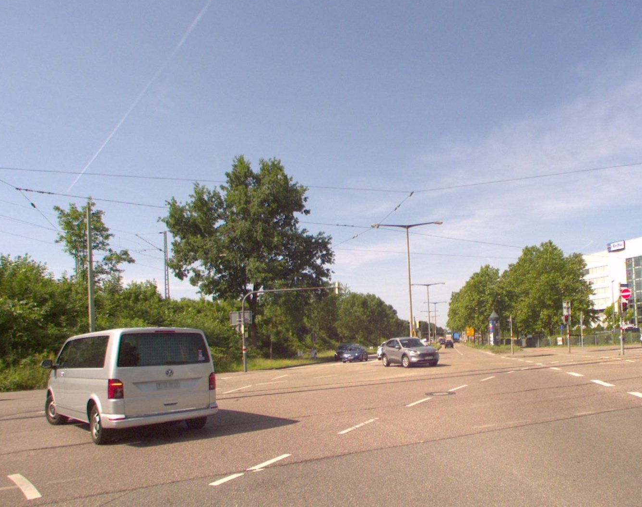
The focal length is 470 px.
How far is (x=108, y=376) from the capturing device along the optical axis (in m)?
7.84

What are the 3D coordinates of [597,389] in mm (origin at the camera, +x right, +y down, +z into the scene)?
(7259, 3420, 10847)

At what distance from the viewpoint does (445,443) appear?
6.33 m

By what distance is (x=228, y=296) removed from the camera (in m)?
49.5

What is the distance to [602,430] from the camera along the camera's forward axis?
618 centimetres

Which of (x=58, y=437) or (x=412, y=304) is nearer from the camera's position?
(x=58, y=437)

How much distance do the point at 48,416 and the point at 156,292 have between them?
130ft

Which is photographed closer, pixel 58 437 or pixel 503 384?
pixel 58 437

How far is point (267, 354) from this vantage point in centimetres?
5119

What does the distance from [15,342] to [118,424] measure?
20804 millimetres

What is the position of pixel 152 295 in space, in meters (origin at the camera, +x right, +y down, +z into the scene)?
(-15.00, 4.06, 45.86)

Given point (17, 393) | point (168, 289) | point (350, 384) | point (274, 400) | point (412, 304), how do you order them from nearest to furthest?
1. point (274, 400)
2. point (350, 384)
3. point (17, 393)
4. point (412, 304)
5. point (168, 289)

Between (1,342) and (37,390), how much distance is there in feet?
12.1

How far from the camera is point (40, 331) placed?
25.4 m

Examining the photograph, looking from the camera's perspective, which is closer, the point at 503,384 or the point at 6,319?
the point at 503,384

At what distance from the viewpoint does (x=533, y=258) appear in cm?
6794

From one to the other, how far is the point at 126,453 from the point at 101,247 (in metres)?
30.6

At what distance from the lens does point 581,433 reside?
621 cm

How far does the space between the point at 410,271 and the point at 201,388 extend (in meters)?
27.6

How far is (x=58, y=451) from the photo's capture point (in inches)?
317

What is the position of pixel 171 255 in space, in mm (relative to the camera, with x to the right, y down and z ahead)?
(-15578, 623, 54480)

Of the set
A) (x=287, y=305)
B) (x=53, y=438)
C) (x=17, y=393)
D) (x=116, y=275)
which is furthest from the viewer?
(x=287, y=305)

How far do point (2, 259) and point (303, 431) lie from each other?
99.1 ft
